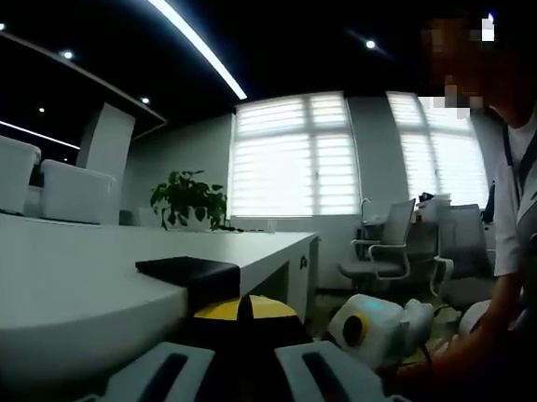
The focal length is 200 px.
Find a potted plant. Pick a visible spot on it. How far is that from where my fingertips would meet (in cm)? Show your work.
Where the fingertips would meet: at (241, 276), depth ≈ 12.4 cm
Potted plant: at (184, 197), depth ≈ 96.2 cm
Ahead = object depth − fingertip depth = 96.2 − 12.4 = 83.8 cm
Right of the fingertips ≈ -30.5 cm
Down from the fingertips ≈ -6.7 cm
Total distance = √(ahead² + right² + down²) = √(83.8² + (-30.5)² + (-6.7)²) = 89.4 cm
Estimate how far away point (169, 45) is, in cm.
184.0
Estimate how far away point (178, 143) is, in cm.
338.5
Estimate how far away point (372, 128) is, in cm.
210.1
